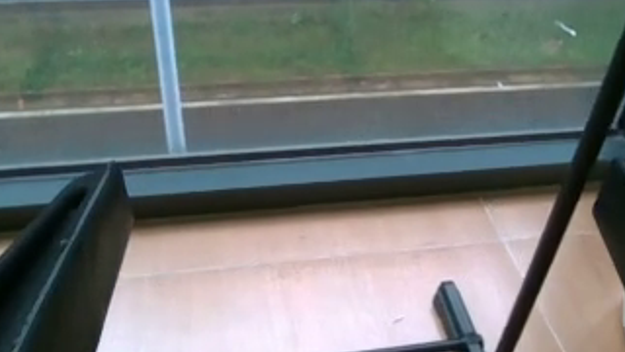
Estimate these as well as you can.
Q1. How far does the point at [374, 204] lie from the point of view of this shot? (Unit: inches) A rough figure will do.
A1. 49 in

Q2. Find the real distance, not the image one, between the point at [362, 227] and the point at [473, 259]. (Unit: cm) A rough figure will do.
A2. 21 cm

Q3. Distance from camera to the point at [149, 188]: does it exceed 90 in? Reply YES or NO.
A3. NO

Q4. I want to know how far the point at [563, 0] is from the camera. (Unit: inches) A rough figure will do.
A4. 45 in

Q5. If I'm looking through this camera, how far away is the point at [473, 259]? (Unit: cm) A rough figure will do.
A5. 116 cm

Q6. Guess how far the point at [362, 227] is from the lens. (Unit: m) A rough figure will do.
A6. 1.20 m

